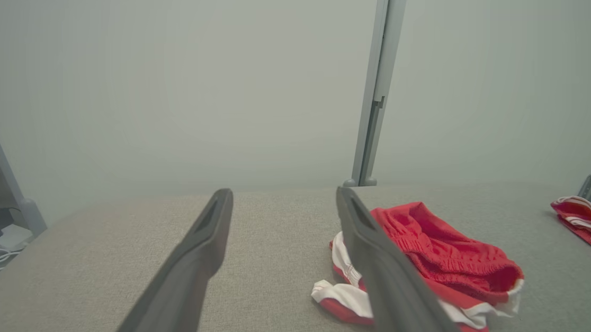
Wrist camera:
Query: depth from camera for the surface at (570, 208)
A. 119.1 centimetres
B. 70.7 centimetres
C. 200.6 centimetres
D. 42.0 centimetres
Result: D
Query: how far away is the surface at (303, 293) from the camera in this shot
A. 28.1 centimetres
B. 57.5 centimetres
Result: A
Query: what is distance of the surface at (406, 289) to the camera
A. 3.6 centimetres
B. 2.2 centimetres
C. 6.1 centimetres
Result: C
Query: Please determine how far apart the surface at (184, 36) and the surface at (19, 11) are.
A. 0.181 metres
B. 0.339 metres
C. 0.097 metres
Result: B
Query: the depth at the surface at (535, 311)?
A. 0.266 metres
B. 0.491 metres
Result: A
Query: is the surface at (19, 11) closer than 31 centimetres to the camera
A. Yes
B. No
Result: B
